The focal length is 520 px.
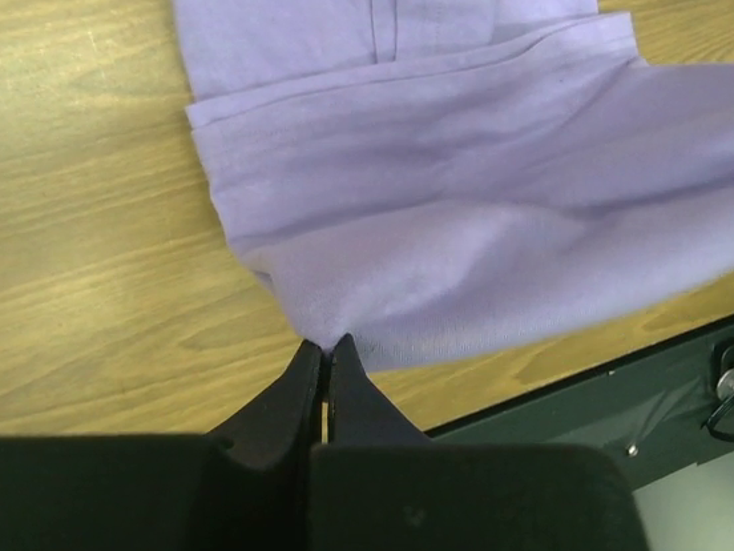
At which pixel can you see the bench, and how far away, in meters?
(57, 218), 0.240 meters

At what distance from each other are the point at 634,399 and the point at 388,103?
0.30 meters

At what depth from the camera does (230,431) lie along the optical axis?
0.08 m

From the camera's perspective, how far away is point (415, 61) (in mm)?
259

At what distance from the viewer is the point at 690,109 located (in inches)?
8.91

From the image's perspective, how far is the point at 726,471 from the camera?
0.47 metres

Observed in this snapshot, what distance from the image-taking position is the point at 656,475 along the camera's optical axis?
1.431ft

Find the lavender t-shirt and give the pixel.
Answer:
(454,205)

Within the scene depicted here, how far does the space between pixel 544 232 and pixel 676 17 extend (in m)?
0.24

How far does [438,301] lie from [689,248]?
0.08 meters

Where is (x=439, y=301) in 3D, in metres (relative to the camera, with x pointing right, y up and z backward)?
(0.022, -0.008, -0.156)

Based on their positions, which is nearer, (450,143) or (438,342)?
(438,342)

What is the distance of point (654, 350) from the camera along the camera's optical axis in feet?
1.30

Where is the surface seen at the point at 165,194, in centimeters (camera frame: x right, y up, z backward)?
(-9.9, 3.9, -25.2)

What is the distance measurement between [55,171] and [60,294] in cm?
6.0

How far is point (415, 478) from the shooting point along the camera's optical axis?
32mm

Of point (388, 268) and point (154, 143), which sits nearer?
point (388, 268)

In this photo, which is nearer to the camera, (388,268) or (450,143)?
(388,268)

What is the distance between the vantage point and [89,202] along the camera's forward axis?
0.795 feet
